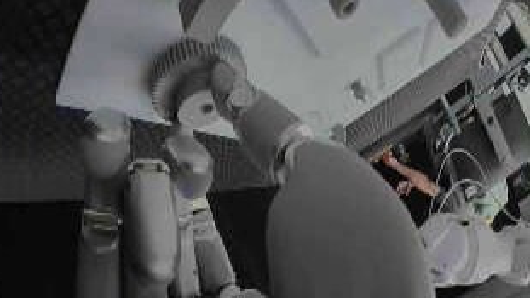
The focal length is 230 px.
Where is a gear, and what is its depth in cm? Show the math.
Location: (188, 58)
Edges: (152, 96), (233, 42)
Span in pixels = √((233 - 152)² + (96 - 42)²) = 97 px
Real span ≈ 5.2 cm
Distance = focal length × real span / span in pixels = 230 × 5.2 / 97 = 12.3 cm
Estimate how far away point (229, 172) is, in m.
0.361
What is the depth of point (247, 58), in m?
0.146
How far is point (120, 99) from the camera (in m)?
0.132
